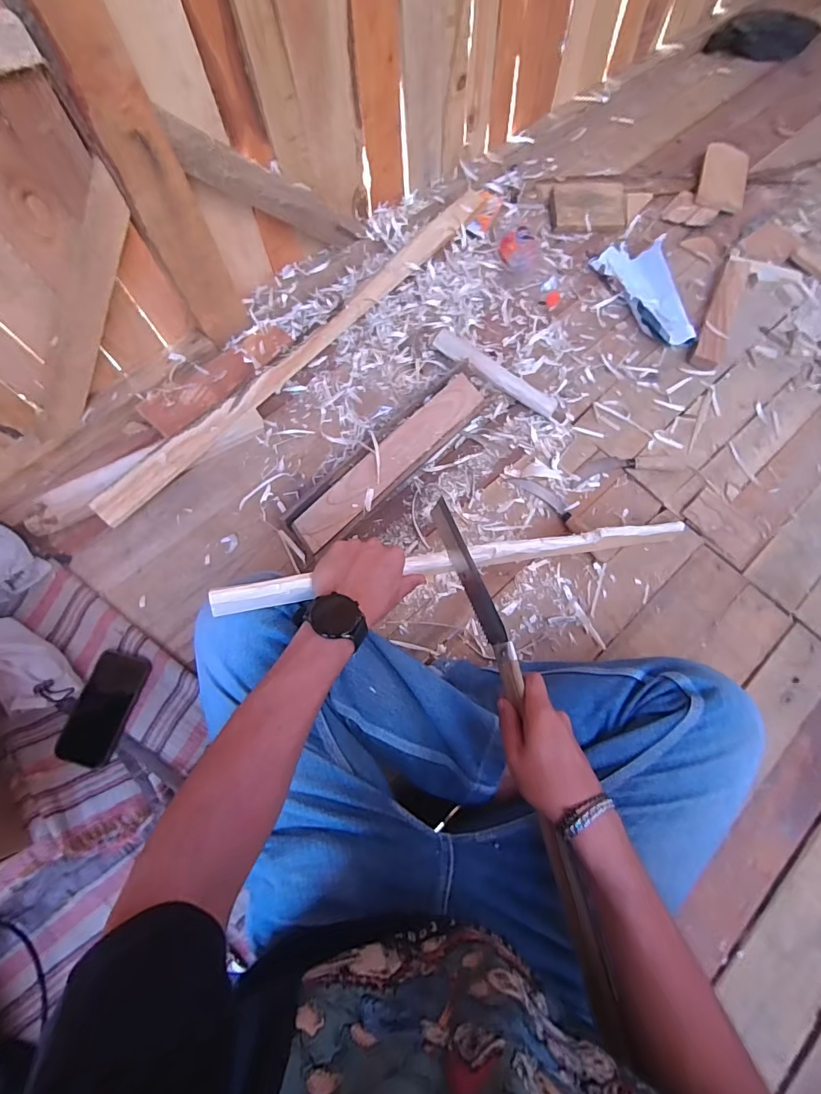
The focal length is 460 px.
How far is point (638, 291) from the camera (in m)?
0.897
